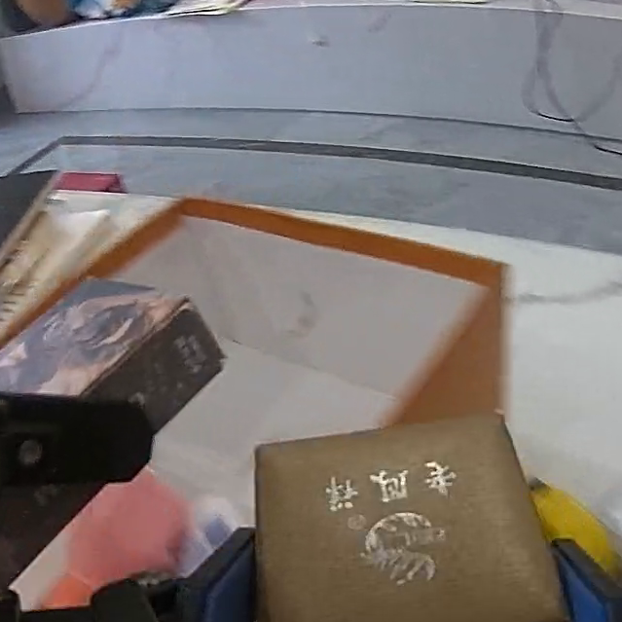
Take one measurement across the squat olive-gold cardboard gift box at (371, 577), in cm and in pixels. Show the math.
Real size ~ 5.1 cm
Endpoints: (259, 587), (552, 562)
Size in pixels = sqrt((552 - 259)**2 + (587 - 562)**2) = 294 px
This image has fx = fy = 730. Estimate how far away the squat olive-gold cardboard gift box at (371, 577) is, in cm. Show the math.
Distance from the camera = focal length * real size / size in pixels = 730 * 5.1 / 294 = 12.7 cm
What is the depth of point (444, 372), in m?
0.303
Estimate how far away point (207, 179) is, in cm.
165.5
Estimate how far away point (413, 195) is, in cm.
150.0
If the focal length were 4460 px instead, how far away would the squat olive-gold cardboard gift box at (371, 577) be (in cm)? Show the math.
Distance from the camera = focal length * real size / size in pixels = 4460 * 5.1 / 294 = 77.4 cm
